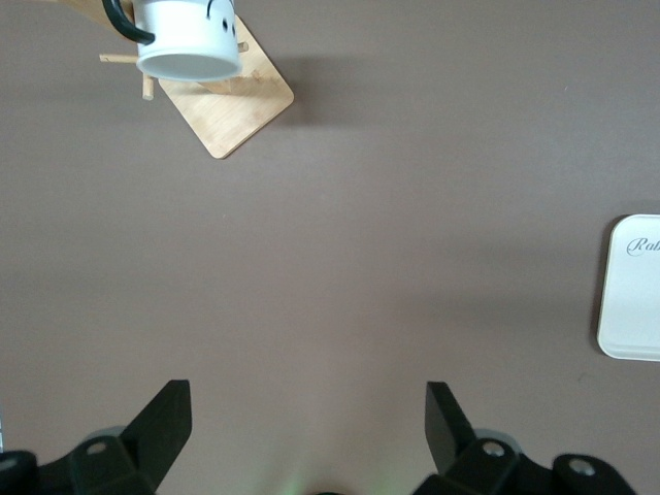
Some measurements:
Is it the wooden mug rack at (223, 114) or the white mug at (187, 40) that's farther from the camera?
the wooden mug rack
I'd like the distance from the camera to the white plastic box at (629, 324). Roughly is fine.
roughly 24 in
